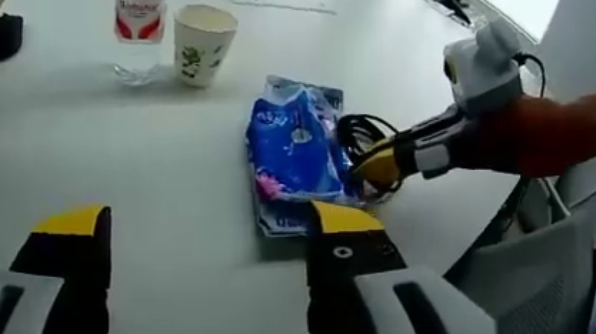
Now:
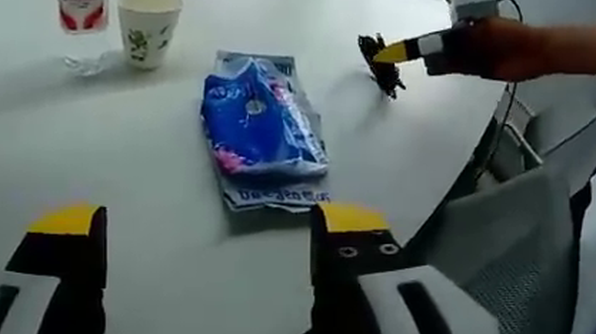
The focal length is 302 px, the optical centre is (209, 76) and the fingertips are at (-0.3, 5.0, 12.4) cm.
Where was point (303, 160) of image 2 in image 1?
[344, 194]
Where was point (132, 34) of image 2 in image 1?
[186, 50]
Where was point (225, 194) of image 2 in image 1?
[261, 219]
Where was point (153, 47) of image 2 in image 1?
[205, 65]
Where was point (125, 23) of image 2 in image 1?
[179, 38]
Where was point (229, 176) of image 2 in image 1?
[268, 202]
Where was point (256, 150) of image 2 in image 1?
[298, 179]
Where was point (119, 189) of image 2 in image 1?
[152, 200]
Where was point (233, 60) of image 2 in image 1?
[284, 87]
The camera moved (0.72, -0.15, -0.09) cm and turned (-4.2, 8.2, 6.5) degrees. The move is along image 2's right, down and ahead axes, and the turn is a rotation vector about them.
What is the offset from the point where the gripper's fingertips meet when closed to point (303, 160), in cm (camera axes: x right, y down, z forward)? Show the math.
In image 1: (344, 194)
Lens distortion: too large to triangulate
Depth by eye ≈ 25.5 cm
Right of the camera ≈ 8.5 cm
Down from the camera ≈ 7.5 cm
From the fingertips = (right, down, depth) - fingertips = (8.5, 7.5, 25.5) - (-0.3, 5.0, 12.4) = (8.8, 2.5, 13.1) cm
Between the fingers? no
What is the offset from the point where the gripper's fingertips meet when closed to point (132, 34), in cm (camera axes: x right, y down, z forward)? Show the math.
In image 1: (186, 50)
Lens distortion: small
Corrected for the turn = (186, 50) rotated by (4.2, -8.2, -6.5) degrees = (137, 32)
Shift in x = 137 - 132 = 5 px, too small to triangulate
Depth by eye ≈ 32.0 cm
Right of the camera ≈ -8.4 cm
Down from the camera ≈ -4.6 cm
From the fingertips = (right, down, depth) - fingertips = (-8.4, -4.6, 32.0) - (-0.3, 5.0, 12.4) = (-8.1, -9.6, 19.6) cm
Between the fingers? no
